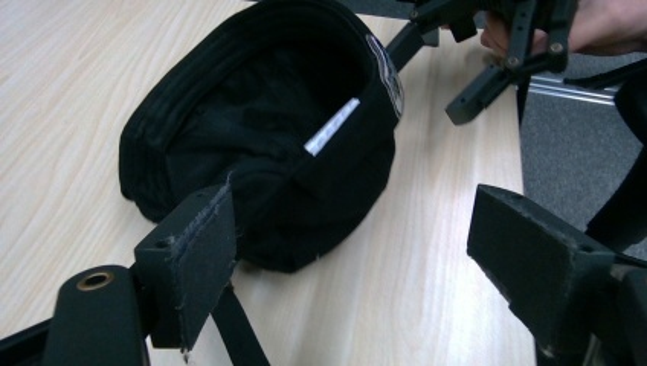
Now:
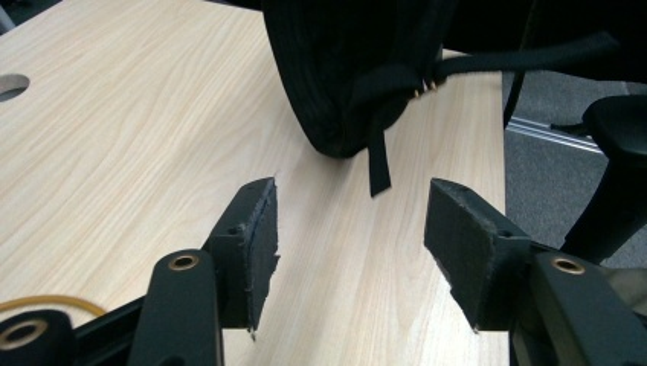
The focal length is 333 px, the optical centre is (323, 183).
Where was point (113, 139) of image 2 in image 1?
[46, 187]
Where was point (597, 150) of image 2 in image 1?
[614, 103]
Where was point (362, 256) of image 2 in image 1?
[351, 322]
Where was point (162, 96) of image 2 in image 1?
[104, 123]
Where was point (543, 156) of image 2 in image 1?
[557, 115]
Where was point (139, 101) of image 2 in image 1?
[77, 132]
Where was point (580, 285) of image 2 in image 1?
on the gripper
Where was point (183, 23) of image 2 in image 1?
[127, 22]
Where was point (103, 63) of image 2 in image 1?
[32, 85]
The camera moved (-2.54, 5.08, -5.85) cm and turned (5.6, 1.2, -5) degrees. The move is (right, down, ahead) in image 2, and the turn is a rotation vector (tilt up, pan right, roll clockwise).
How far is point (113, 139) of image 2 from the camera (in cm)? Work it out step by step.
Match in image 1: (46, 187)
Lens distortion: small
Without the rotation = (46, 187) rotated by (-5.6, -1.2, 5) degrees = (33, 195)
Parallax in x = 33 - 113 = -80 px
Pixels from centre = 33 - 323 = -290 px
Depth = (focal length * move right - pixels from centre * move ahead) / parallax = (333 * (-2.54) - (-290) * (-5.85)) / (-80) = (-845.82 - 1696.5) / (-80) = -2542.32 / (-80) = 31.8 cm
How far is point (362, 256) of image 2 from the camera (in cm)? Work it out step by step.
Match in image 1: (351, 322)
Lens distortion: small
Without the rotation = (351, 322) rotated by (-5.6, -1.2, 5) degrees = (331, 363)
Parallax in y = 363 - 256 = 107 px
Pixels from centre = 363 - 183 = 180 px
Depth = (focal length * move down - pixels from centre * move ahead) / parallax = (333 * 5.08 - 180 * (-5.85)) / 107 = (1691.64 - (-1053)) / 107 = 2744.64 / 107 = 25.7 cm
